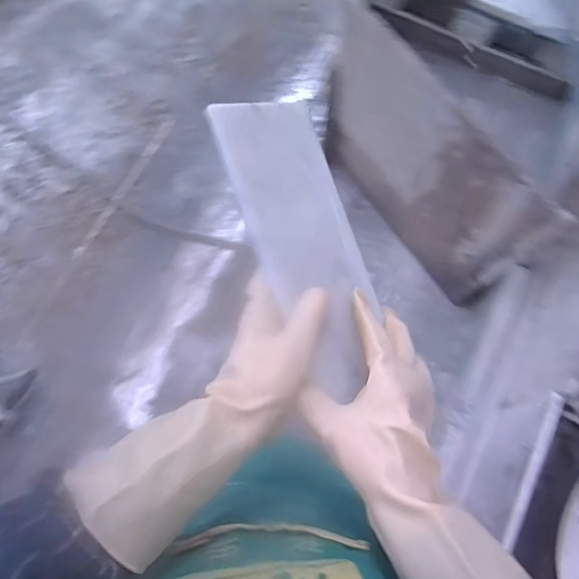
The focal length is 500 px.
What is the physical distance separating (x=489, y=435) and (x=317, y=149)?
2.430 ft

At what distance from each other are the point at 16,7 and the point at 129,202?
722mm

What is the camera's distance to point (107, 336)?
1.400 m

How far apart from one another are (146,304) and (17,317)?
0.331 m

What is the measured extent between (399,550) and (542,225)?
2.066 ft

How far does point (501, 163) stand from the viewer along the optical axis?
0.795 metres

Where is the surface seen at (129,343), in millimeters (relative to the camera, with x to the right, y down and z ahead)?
(-454, 153, 1416)

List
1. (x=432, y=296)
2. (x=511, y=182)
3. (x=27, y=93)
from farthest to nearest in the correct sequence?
1. (x=27, y=93)
2. (x=432, y=296)
3. (x=511, y=182)

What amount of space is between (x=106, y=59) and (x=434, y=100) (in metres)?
1.104

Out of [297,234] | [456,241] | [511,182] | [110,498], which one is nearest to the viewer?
[110,498]

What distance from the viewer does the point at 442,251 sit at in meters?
1.174

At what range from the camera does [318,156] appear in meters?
0.444

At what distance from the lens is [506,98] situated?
1.352m

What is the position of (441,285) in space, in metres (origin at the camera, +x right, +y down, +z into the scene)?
(0.385, -0.010, 1.261)

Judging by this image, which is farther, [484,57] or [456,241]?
[484,57]

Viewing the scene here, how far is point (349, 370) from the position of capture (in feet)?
1.342

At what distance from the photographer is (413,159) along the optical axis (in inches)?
40.12

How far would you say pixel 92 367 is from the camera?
54.58 inches

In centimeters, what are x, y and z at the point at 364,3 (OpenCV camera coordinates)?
(15.7, -59.7, 104.0)

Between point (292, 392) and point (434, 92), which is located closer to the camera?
point (292, 392)

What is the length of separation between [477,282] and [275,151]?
0.829 meters

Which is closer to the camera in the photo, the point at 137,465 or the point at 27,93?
the point at 137,465

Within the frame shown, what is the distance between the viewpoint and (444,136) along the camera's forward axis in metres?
0.886
